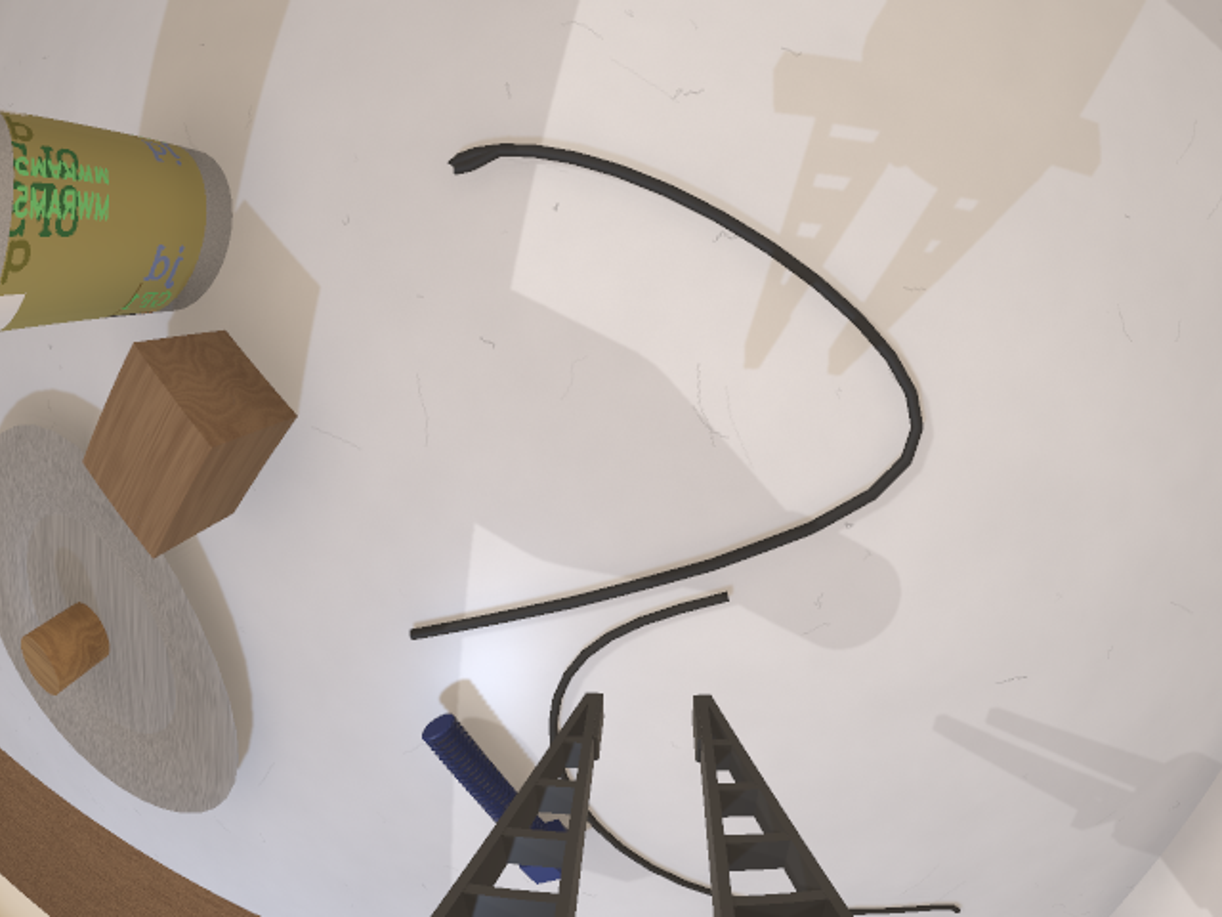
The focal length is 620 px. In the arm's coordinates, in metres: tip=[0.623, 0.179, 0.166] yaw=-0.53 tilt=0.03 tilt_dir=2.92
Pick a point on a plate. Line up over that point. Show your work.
Plate: at (144, 614)
Going straight down, the gripper lands at: (657, 564)
Error right in the picture ≈ -0.238 m
Error up in the picture ≈ -0.045 m
Picture right, in the arm's axes = (cos(yaw), sin(yaw)) = (cos(-0.53), sin(-0.53)) = (0.863, -0.506)
Picture up, in the arm's axes = (-sin(yaw), cos(yaw)) = (0.506, 0.863)
Move = error right × picture right + error up × picture up = -0.238 × (0.863, -0.506) + (-0.045) × (0.506, 0.863) = (-0.228, 0.082) m
New position = tip + move = (0.623, 0.179) + (-0.228, 0.082) = (0.395, 0.261) m
Distance to move = √((-0.228)² + 0.082²) = 0.242 m
Lined up to begin with (within 0.02 m)? 0.242 ≥ 0.02, so no
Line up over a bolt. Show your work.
Bolt: at (482, 780)
Going straight down, the gripper lands at: (657, 564)
Error right in the picture ≈ -0.064 m
Error up in the picture ≈ -0.087 m
Picture right, in the arm's axes = (cos(yaw), sin(yaw)) = (cos(-0.53), sin(-0.53)) = (0.863, -0.506)
Picture up, in the arm's axes = (-sin(yaw), cos(yaw)) = (0.506, 0.863)
Move = error right × picture right + error up × picture up = -0.064 × (0.863, -0.506) + (-0.087) × (0.506, 0.863) = (-0.099, -0.043) m
New position = tip + move = (0.623, 0.179) + (-0.099, -0.043) = (0.524, 0.136) m
Distance to move = √((-0.099)² + (-0.043)²) = 0.108 m
Lined up to begin with (within 0.02 m)? 0.108 ≥ 0.02, so no
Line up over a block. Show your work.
Block: at (184, 436)
Going straight down, the gripper lands at: (657, 564)
Error right in the picture ≈ -0.138 m
Error up in the picture ≈ 0.050 m
Picture right, in the arm's axes = (cos(yaw), sin(yaw)) = (cos(-0.53), sin(-0.53)) = (0.863, -0.506)
Picture up, in the arm's axes = (-sin(yaw), cos(yaw)) = (0.506, 0.863)
Move = error right × picture right + error up × picture up = -0.138 × (0.863, -0.506) + 0.050 × (0.506, 0.863) = (-0.094, 0.113) m
New position = tip + move = (0.623, 0.179) + (-0.094, 0.113) = (0.529, 0.292) m
Distance to move = √((-0.094)² + 0.113²) = 0.147 m
Lined up to begin with (within 0.02 m)? 0.147 ≥ 0.02, so no
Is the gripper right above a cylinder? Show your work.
Cylinder: at (65, 648)
Going straight down, the gripper lands at: (657, 564)
Error right in the picture ≈ -0.279 m
Error up in the picture ≈ -0.058 m
Picture right, in the arm's axes = (cos(yaw), sin(yaw)) = (cos(-0.53), sin(-0.53)) = (0.863, -0.506)
Picture up, in the arm's axes = (-sin(yaw), cos(yaw)) = (0.506, 0.863)
Move = error right × picture right + error up × picture up = -0.279 × (0.863, -0.506) + (-0.058) × (0.506, 0.863) = (-0.270, 0.091) m
New position = tip + move = (0.623, 0.179) + (-0.270, 0.091) = (0.353, 0.270) m
Distance to move = √((-0.270)² + 0.091²) = 0.285 m
Lined up (within 0.02 m)? 0.285 ≥ 0.02, so no
